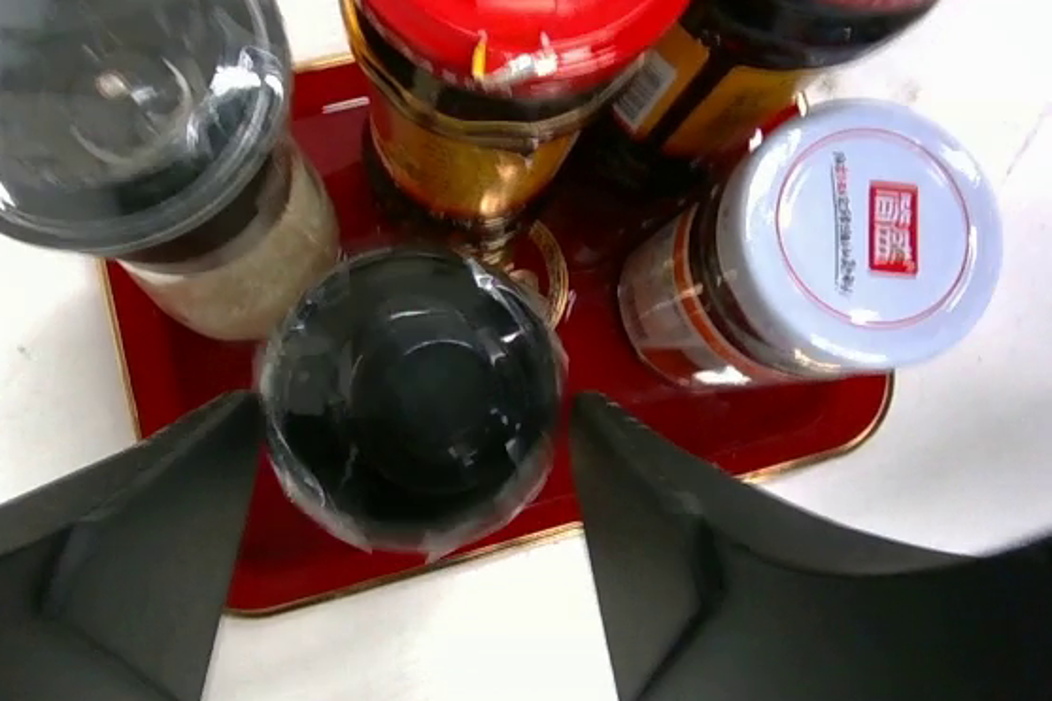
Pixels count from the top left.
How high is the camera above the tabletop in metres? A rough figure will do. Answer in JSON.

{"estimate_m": 0.25}

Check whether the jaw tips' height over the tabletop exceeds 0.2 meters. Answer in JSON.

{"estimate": false}

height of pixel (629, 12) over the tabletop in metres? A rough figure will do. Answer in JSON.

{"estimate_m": 0.14}

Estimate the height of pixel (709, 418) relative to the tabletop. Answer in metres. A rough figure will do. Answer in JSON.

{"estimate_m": 0.00}

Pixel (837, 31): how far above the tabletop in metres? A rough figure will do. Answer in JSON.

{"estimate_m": 0.12}

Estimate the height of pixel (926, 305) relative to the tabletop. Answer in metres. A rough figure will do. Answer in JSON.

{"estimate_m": 0.10}

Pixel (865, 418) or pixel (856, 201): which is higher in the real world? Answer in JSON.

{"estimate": "pixel (856, 201)"}

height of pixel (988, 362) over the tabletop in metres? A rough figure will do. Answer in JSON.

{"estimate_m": 0.00}

